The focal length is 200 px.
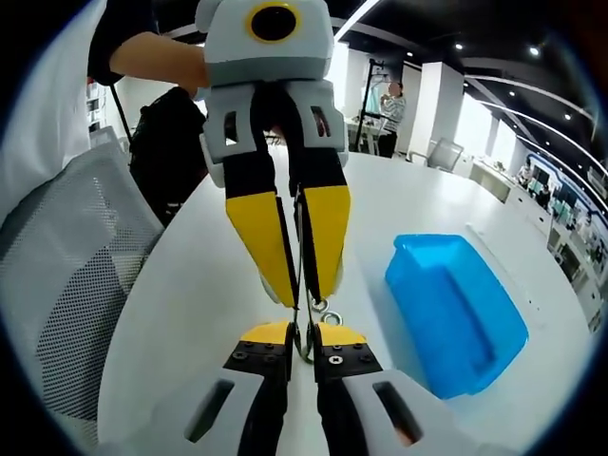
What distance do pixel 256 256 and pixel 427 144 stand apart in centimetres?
435.1

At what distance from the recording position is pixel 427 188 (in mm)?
484

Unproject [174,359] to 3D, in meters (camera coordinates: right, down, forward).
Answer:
(-0.104, 0.101, 0.111)

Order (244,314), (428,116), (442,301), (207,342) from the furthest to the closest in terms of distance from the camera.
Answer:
(428,116)
(442,301)
(244,314)
(207,342)

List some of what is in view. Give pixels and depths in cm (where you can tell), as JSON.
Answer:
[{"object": "white table", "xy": [191, 314], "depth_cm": 14.9}, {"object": "small silver metal ring-shaped washer", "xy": [318, 306]}]

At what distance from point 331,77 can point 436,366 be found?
4462 millimetres

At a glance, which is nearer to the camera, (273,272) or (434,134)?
(273,272)

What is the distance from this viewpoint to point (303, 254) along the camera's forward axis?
0.285ft

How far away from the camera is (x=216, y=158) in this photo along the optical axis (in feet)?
0.265

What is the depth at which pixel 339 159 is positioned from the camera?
0.097 m

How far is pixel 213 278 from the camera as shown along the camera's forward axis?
18.6 cm

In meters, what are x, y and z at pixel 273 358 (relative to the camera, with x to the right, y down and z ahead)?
(-0.013, 0.050, 0.068)

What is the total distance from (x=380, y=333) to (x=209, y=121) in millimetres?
203

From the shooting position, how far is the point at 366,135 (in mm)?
2032

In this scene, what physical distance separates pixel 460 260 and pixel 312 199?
237mm

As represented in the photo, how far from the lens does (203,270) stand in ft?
0.631

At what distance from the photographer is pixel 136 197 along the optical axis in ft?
0.640
